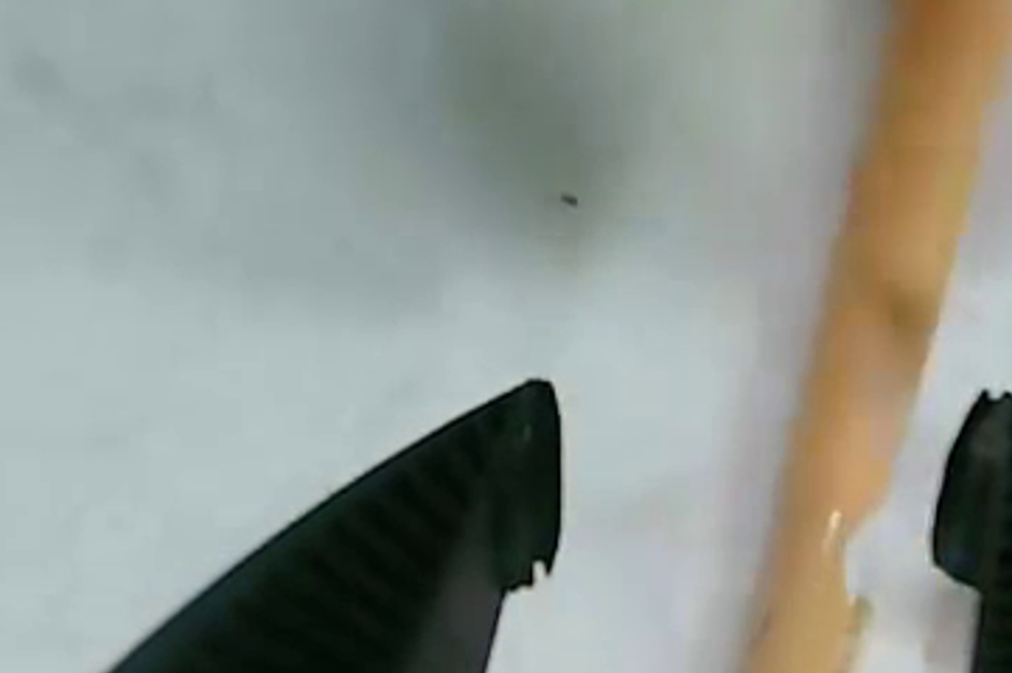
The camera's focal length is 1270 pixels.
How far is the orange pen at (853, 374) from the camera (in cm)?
16.3
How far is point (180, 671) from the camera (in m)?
0.09
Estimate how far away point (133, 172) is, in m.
0.15
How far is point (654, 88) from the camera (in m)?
0.15
